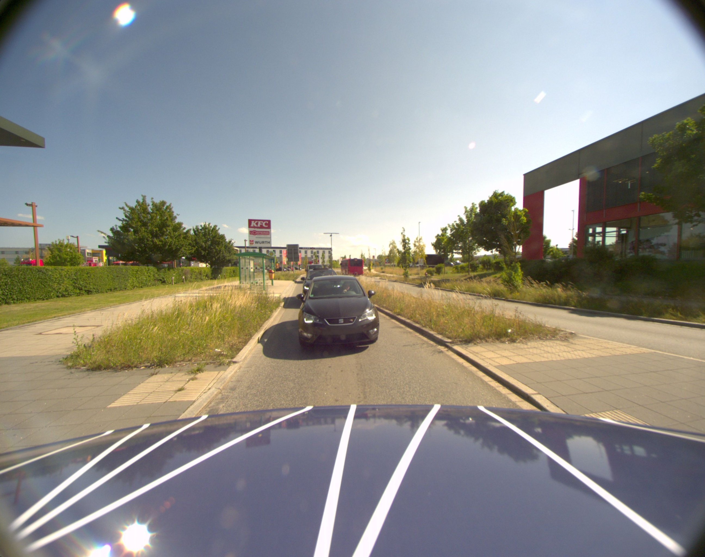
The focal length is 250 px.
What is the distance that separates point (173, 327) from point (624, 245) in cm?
3324

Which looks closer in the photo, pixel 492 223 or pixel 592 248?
pixel 592 248

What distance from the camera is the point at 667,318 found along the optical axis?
736 cm

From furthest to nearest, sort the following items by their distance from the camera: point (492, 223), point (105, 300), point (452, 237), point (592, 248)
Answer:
point (452, 237), point (492, 223), point (592, 248), point (105, 300)

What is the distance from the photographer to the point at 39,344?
5355 mm

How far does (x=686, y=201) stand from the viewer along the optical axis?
1117 cm

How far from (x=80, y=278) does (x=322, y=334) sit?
14.5 meters

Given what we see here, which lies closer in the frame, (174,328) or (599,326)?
(174,328)

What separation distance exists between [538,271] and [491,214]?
7472 millimetres

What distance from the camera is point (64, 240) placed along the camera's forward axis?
3099 centimetres

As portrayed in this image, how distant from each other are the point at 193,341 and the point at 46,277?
35.1ft

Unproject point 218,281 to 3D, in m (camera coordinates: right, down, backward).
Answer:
(-13.81, 0.02, -25.23)

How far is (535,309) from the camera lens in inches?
410

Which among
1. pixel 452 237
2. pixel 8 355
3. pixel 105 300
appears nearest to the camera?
pixel 8 355

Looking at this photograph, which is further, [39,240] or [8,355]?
[39,240]

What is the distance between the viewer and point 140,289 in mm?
16278

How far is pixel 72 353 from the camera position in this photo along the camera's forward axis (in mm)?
4113

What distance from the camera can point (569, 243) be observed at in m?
47.7

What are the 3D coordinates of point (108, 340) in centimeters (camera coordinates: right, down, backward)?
(-493, 119, -497)

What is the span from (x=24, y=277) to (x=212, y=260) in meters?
18.2

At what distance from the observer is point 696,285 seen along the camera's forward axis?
1210 centimetres

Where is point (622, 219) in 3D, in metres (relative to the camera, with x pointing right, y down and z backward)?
(21.77, -4.96, -20.08)

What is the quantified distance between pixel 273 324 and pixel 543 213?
3132cm
